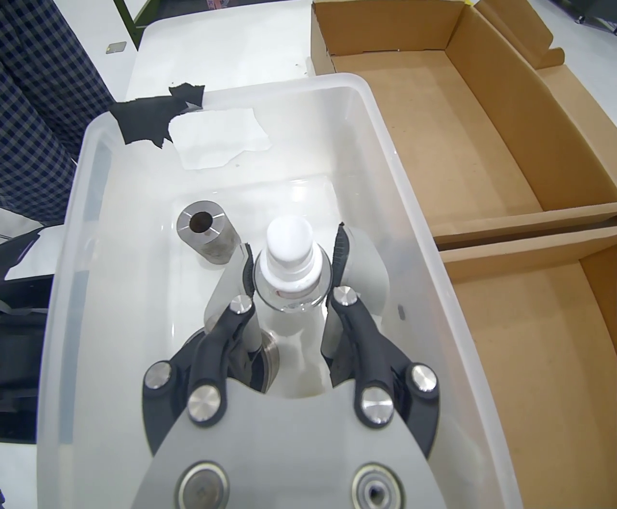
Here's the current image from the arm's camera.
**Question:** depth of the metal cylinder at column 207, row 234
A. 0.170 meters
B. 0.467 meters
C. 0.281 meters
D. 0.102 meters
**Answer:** A. 0.170 meters

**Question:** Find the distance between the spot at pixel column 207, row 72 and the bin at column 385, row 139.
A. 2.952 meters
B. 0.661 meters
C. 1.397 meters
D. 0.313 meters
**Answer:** D. 0.313 meters

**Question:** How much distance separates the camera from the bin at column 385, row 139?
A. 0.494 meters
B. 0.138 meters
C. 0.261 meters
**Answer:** B. 0.138 meters

